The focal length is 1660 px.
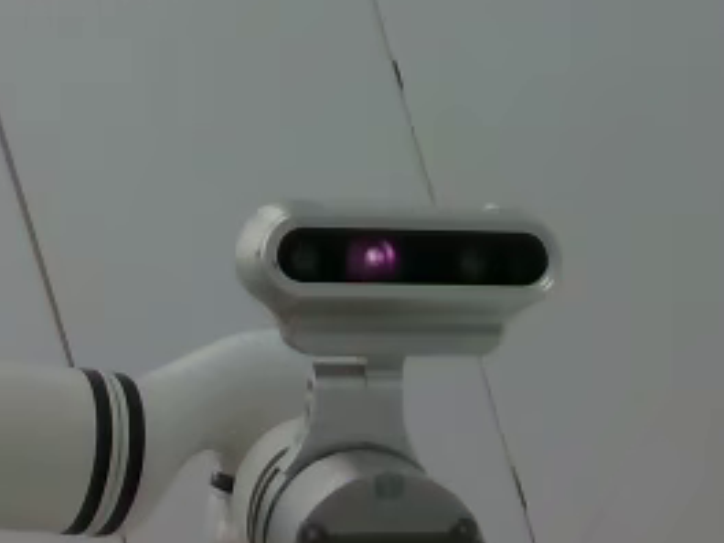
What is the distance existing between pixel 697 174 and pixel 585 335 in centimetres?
17.6

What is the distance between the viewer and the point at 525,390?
150.0 cm

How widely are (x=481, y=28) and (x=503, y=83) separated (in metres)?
0.05

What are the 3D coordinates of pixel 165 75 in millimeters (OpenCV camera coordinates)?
(-177, -177, 1494)

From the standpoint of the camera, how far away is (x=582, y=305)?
1489mm

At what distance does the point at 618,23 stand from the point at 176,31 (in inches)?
15.59

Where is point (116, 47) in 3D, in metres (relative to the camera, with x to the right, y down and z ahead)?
(-0.222, -0.202, 1.495)

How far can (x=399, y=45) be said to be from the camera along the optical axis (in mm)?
1479

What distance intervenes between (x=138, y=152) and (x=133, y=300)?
13.5 cm

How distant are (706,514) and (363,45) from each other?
52.0cm

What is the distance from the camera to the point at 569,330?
149.2cm

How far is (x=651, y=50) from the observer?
1461 mm

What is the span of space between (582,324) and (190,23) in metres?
0.45

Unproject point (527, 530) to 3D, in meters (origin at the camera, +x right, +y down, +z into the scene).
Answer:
(0.150, 0.233, 1.512)

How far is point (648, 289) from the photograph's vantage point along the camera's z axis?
58.38 inches

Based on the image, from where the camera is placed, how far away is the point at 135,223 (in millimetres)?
1509

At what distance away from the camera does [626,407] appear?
1.49 m

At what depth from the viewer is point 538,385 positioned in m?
1.50
